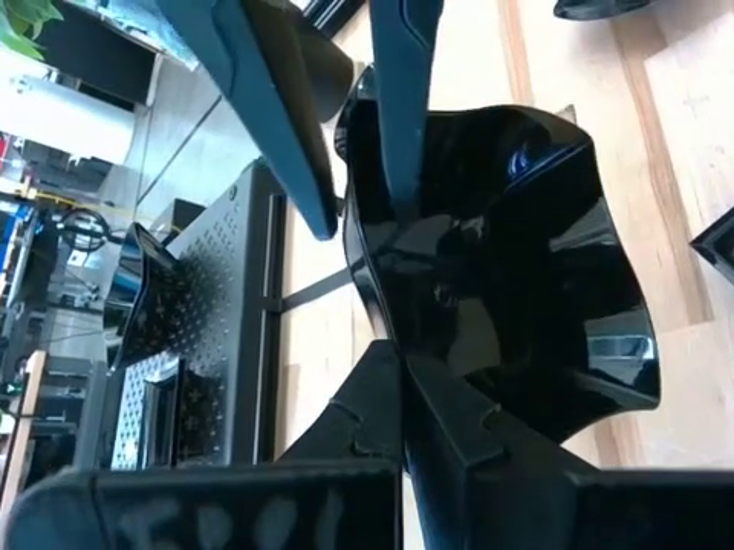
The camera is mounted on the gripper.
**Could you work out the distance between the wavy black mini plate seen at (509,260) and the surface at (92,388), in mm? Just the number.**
3054

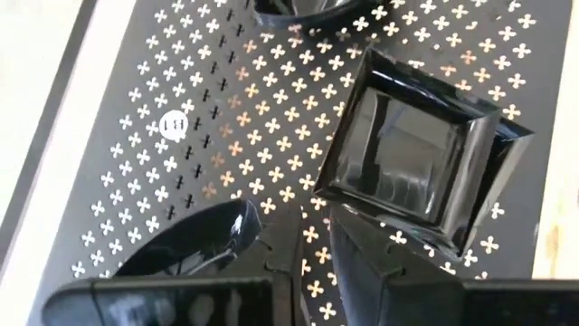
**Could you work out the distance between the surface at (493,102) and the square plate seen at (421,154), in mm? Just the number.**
49

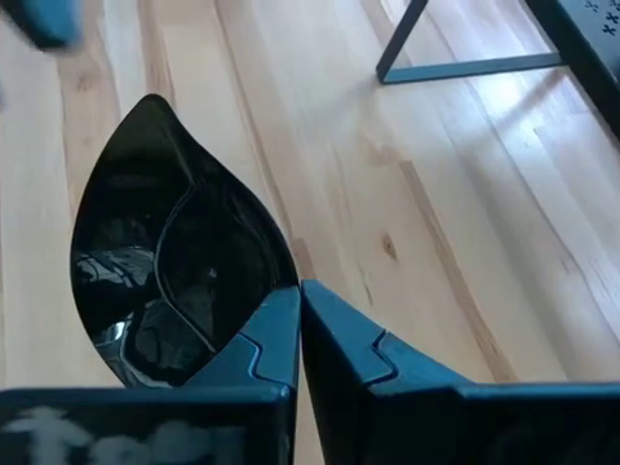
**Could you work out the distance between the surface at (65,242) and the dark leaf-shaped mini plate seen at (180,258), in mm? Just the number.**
180

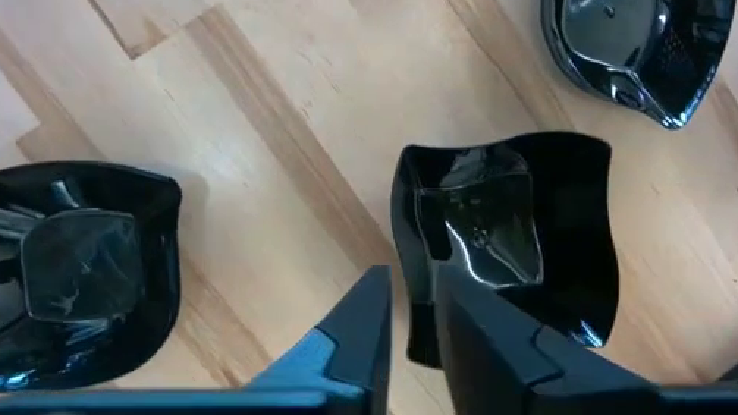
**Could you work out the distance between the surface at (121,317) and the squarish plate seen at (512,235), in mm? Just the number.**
164

